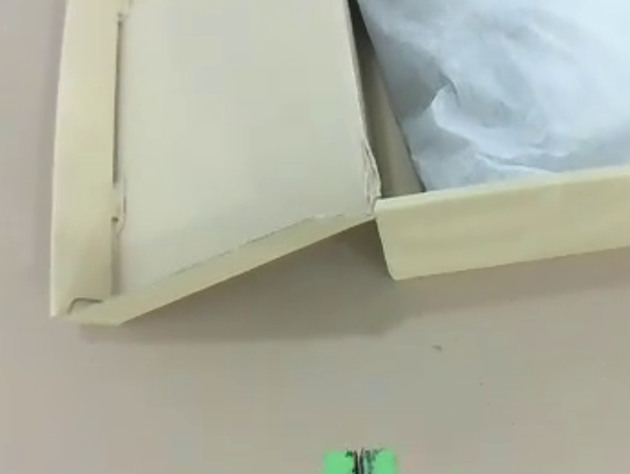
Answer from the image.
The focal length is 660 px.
the box near (418,71) z distance from camera - 0.347 meters
pixel (340,69)–the box near (418,71) distance - 0.070 meters
pixel (382,264) distance from viewpoint - 0.388 meters
pixel (396,215) depth - 0.277 meters
